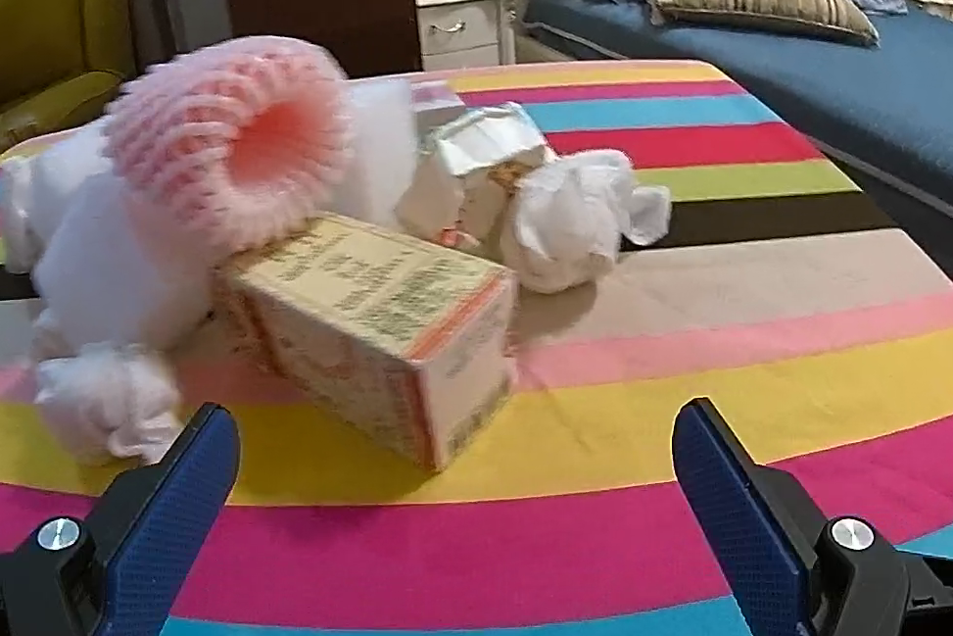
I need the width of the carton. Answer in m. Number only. 0.063
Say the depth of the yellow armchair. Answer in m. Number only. 1.227
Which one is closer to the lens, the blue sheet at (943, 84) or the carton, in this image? carton
